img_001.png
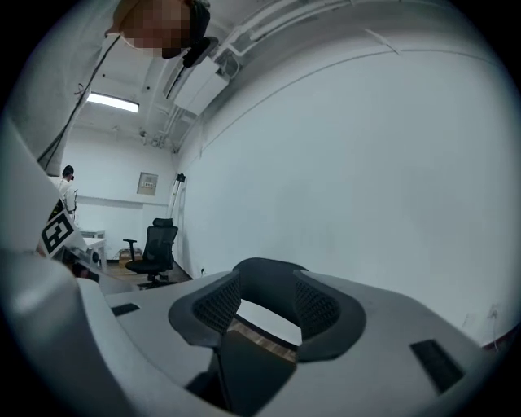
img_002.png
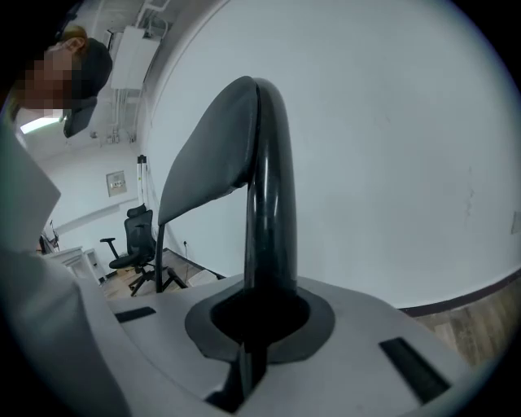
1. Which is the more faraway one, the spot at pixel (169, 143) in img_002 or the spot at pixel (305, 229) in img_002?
the spot at pixel (169, 143) in img_002
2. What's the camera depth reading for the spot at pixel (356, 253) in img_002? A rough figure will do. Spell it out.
one foot
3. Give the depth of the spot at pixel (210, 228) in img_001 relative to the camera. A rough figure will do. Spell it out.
four feet
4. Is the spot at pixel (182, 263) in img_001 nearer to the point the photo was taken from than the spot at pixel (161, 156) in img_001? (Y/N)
Y
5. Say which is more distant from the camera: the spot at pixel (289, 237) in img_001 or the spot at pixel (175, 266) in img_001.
the spot at pixel (175, 266) in img_001
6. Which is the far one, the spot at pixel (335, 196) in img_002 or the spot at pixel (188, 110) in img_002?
the spot at pixel (188, 110) in img_002
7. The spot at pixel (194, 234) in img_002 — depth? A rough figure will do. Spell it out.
three feet
